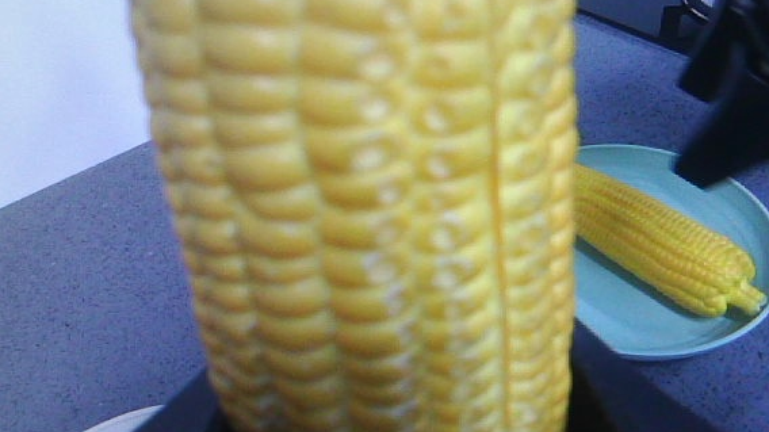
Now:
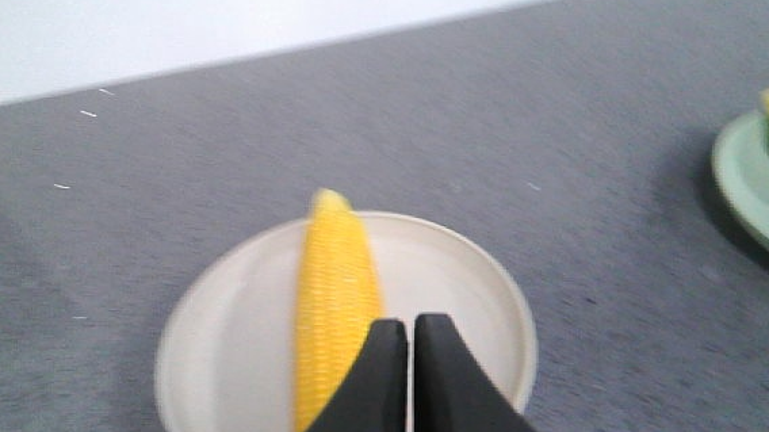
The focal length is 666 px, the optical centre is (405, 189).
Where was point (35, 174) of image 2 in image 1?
out of view
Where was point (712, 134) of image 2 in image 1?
hidden
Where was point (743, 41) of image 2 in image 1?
hidden
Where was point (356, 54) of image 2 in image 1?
[103, 189]
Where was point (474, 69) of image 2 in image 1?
hidden
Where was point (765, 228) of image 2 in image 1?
hidden
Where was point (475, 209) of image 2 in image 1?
hidden
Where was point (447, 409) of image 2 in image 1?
on the gripper
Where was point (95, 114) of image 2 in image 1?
out of view
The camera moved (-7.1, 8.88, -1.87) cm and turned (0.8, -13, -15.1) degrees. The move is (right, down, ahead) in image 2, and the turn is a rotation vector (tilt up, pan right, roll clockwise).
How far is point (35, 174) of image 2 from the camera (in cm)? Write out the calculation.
In image 1: out of view, so can't triangulate
Estimated depth ~ 52.1 cm
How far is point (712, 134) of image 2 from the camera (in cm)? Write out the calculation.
In image 1: hidden, so can't triangulate
Estimated depth ~ 52.4 cm
